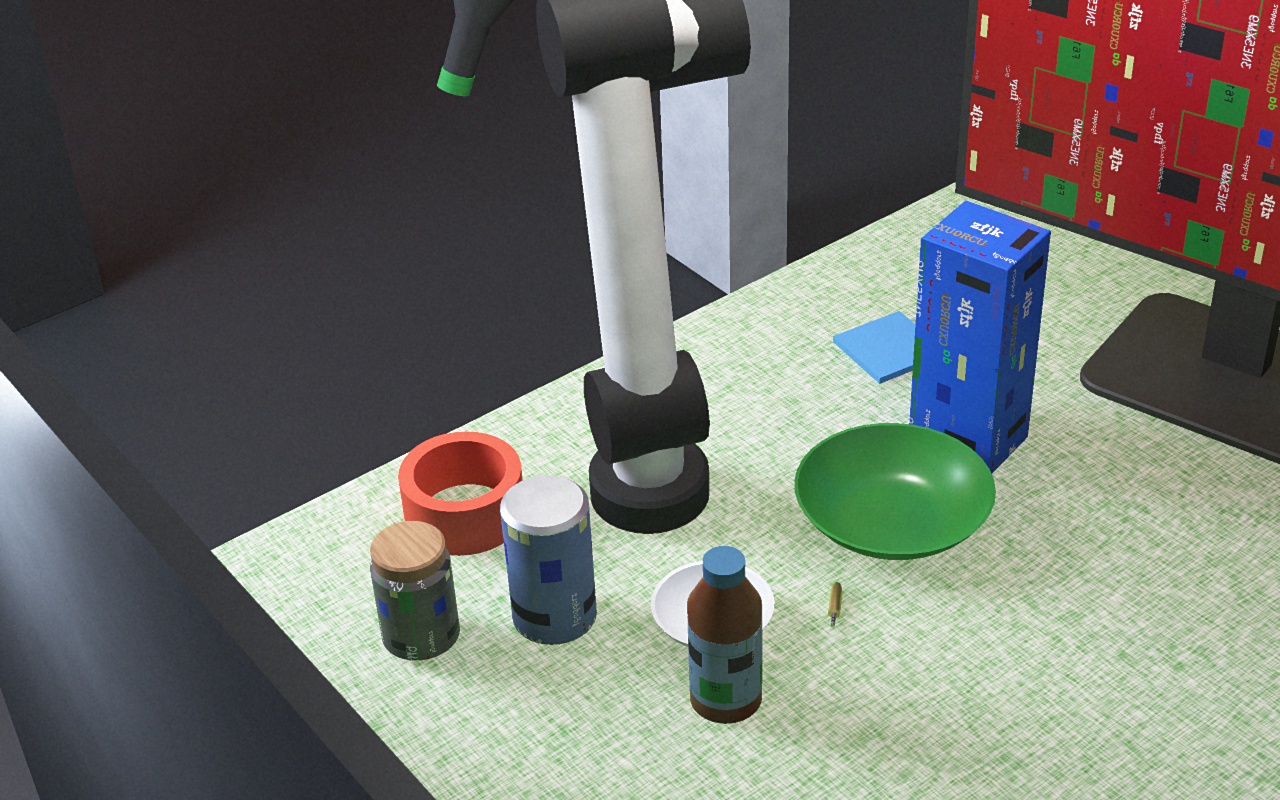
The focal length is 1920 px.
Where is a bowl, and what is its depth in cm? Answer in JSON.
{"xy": [894, 490], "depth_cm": 159.6}
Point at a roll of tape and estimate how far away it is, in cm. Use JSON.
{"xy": [457, 469], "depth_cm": 161.7}
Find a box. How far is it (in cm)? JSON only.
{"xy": [979, 329], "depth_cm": 152.7}
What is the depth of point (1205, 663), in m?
1.44
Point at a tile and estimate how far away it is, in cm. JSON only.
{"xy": [881, 346], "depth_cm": 174.7}
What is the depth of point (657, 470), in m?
1.55
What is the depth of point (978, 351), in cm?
154.0
